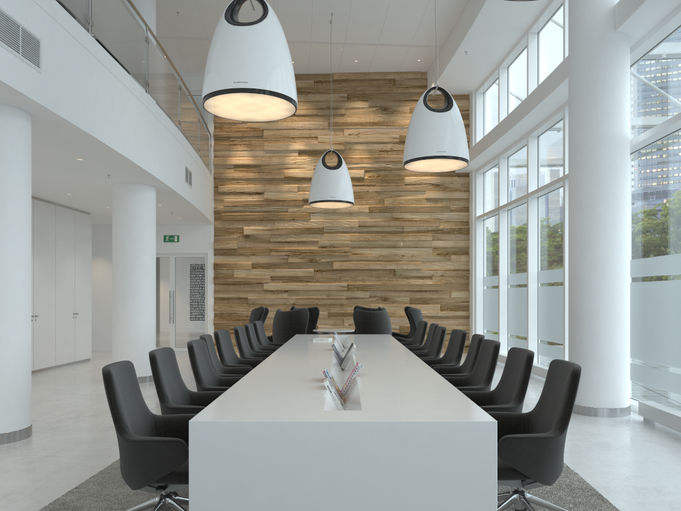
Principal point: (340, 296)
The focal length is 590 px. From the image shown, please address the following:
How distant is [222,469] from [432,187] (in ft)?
39.4

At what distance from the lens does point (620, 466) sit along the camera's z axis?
184 inches

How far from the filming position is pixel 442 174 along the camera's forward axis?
1405cm

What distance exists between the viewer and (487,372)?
4777 mm

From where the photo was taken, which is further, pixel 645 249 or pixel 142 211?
pixel 142 211

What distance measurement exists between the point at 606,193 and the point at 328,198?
5376 millimetres

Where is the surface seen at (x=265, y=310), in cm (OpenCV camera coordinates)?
(-147, 27, 1157)

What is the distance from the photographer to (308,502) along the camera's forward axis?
2866 millimetres

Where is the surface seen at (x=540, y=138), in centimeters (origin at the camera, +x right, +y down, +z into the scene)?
(354, -279, 1046)

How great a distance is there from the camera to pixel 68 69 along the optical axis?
5.91 meters

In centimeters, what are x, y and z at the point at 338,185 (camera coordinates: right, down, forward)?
(-4, -204, 1090)

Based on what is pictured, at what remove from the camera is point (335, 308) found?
1416 cm

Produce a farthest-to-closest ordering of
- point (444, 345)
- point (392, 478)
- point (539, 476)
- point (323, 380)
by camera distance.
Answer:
point (444, 345), point (323, 380), point (539, 476), point (392, 478)

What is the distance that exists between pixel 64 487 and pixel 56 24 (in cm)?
431

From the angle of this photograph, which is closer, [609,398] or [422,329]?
[609,398]

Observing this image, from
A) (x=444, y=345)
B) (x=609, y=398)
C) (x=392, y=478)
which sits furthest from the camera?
(x=444, y=345)

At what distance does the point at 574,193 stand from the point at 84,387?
7.22 meters

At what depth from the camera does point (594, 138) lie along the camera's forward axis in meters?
6.61

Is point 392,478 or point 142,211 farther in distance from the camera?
point 142,211

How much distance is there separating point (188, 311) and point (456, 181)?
7195 mm

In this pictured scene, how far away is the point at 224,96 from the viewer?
515 centimetres

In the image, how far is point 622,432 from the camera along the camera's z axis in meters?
5.85

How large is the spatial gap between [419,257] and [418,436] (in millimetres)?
11428
